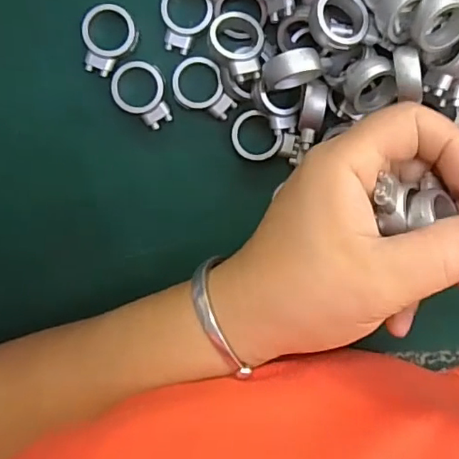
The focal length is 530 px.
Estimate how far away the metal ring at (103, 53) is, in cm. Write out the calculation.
Opposite edges: (106, 3), (106, 76)
Real span ≈ 3.6 cm
Span in the image = 76 - 3 = 73 px
Distance = focal length · real span / span in the image = 530 · 3.6 / 73 = 26.1 cm
